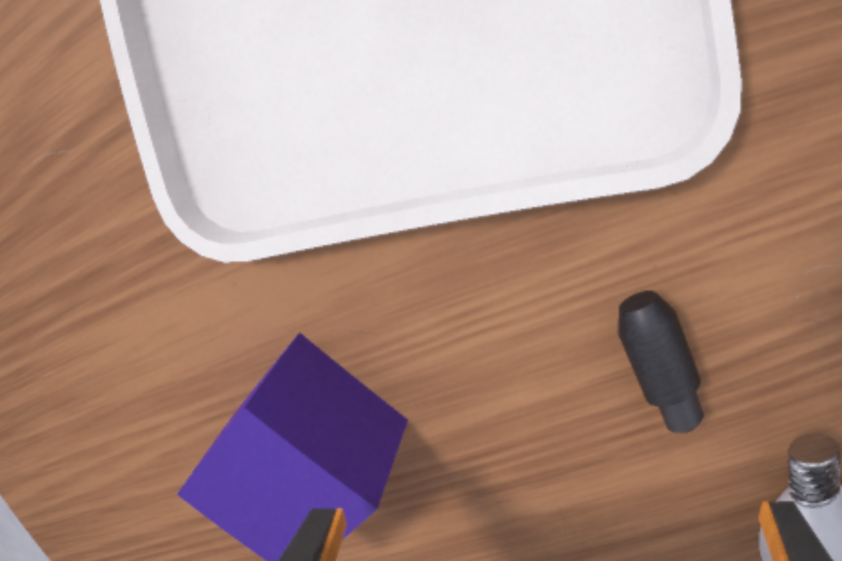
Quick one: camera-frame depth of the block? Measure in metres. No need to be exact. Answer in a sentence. From the viewpoint of this photo, the block is 0.17 metres away.
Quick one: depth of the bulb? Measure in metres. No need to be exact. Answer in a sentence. From the viewpoint of this photo, the bulb is 0.19 metres away.
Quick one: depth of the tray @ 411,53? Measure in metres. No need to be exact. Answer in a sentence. From the viewpoint of this photo, the tray is 0.17 metres away.
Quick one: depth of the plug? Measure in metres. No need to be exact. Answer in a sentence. From the viewpoint of this photo, the plug is 0.19 metres away.
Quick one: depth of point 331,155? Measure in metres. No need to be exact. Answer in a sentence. From the viewpoint of this photo, point 331,155 is 0.18 metres away.
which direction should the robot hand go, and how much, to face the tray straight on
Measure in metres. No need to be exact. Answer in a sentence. Centering the claw on the tray means moving it 0.04 metres to the left and 0.10 metres up.
